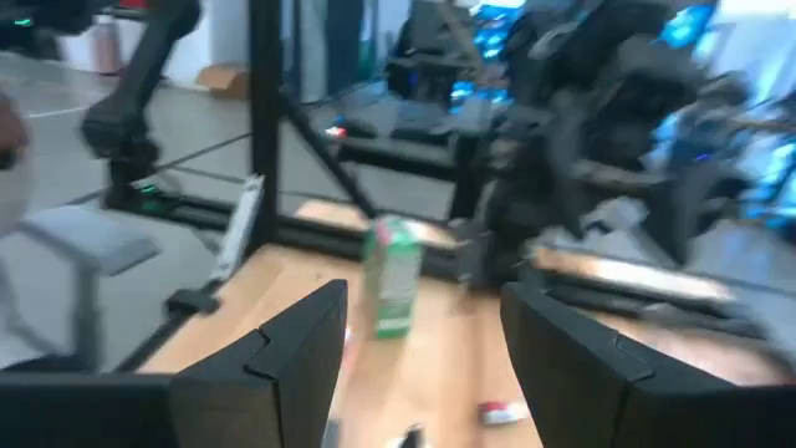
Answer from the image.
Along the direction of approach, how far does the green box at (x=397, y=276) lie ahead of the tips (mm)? 290
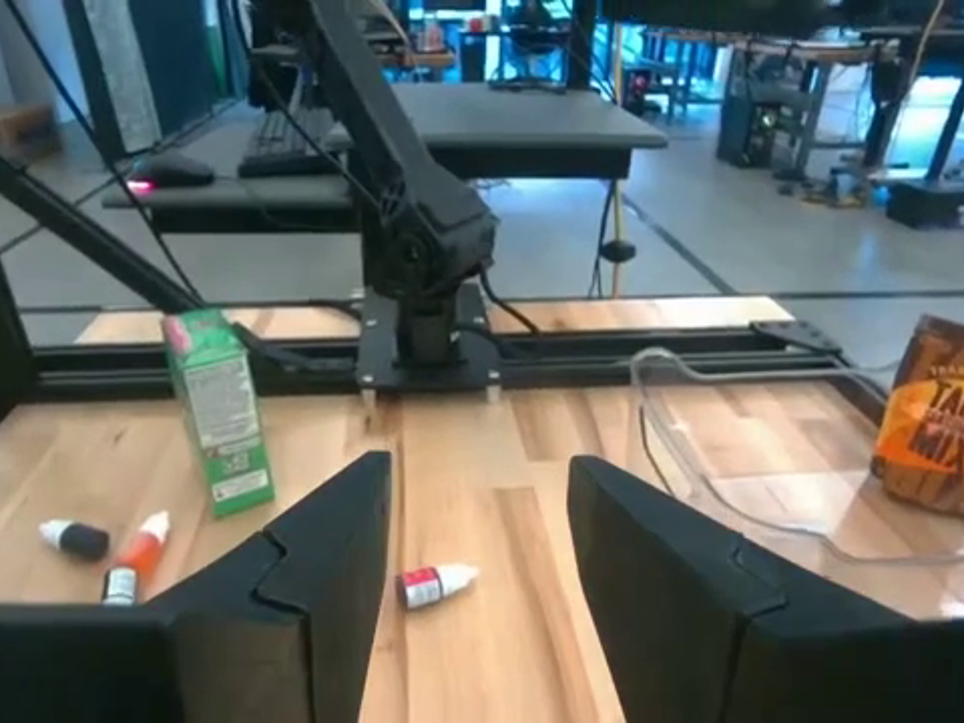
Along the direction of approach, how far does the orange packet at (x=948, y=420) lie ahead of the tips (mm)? 280
